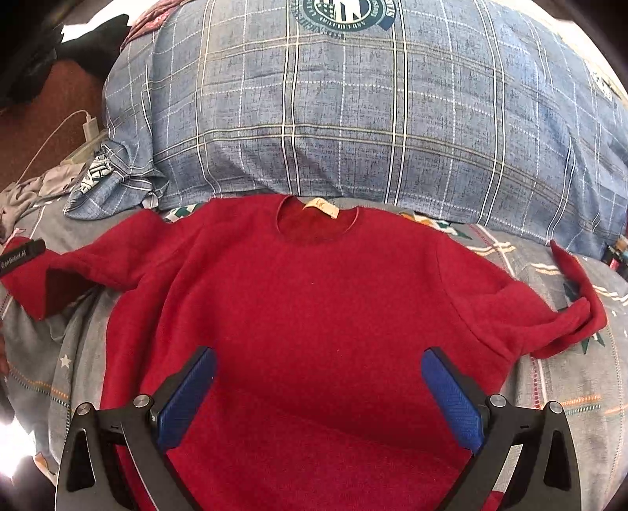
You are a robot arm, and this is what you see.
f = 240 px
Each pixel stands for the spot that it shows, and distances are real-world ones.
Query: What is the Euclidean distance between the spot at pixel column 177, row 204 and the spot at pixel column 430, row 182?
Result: About 42.5 cm, straight-line.
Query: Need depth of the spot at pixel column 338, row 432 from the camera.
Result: Close to 11.7 cm.
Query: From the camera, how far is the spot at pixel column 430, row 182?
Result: Maybe 29.8 cm.
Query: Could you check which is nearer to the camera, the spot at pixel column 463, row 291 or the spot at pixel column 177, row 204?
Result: It looks like the spot at pixel column 463, row 291 is nearer.
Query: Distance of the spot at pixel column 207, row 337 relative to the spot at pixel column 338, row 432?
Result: approx 11.9 cm
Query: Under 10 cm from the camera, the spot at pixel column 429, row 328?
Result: no
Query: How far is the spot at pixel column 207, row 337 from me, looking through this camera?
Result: Around 17.1 cm.
